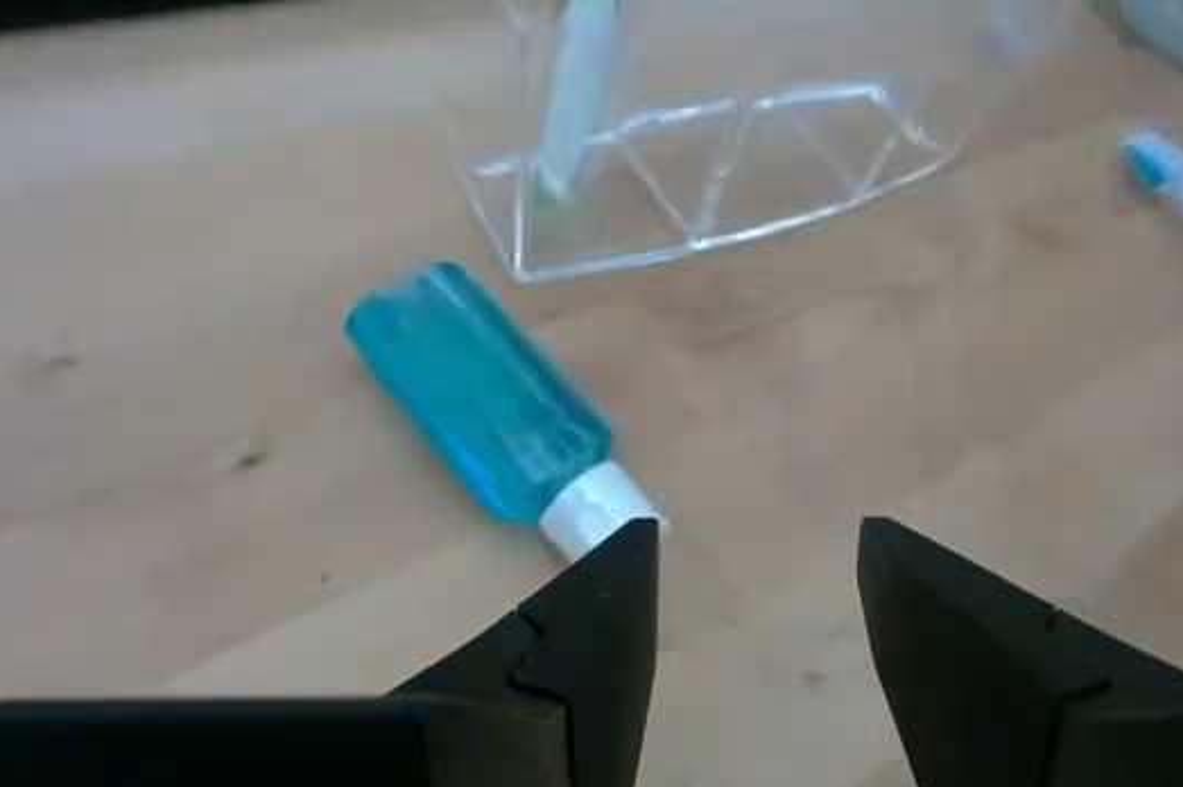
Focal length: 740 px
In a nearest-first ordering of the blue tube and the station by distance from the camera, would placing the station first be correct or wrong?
Wrong

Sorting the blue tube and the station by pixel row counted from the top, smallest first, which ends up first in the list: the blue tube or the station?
The station

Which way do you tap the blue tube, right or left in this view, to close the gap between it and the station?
Right

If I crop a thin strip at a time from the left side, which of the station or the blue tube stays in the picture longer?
The station

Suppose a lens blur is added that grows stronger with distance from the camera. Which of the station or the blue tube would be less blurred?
The blue tube

